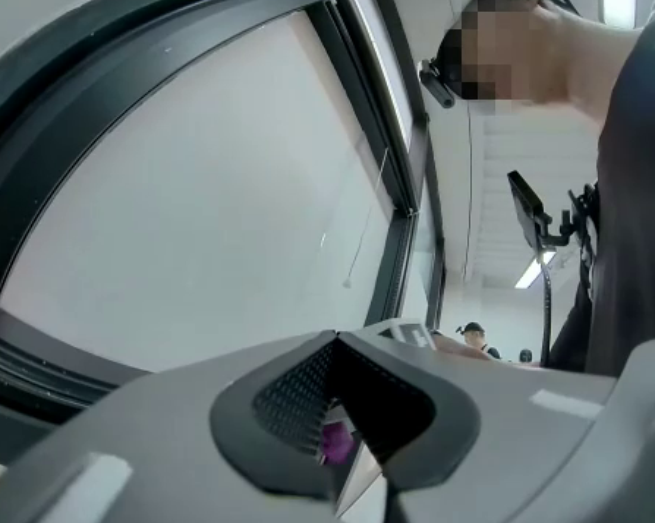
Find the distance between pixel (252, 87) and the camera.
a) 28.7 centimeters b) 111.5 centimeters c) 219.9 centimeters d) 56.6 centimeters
a) 28.7 centimeters
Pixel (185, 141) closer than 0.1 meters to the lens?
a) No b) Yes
a) No
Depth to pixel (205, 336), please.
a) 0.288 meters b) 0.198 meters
a) 0.288 meters
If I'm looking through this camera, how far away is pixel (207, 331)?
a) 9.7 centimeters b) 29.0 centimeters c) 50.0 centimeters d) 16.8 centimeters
b) 29.0 centimeters
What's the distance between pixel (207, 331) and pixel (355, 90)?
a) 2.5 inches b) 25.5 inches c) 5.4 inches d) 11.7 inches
b) 25.5 inches
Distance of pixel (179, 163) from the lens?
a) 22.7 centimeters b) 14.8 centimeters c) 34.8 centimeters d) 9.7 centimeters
a) 22.7 centimeters
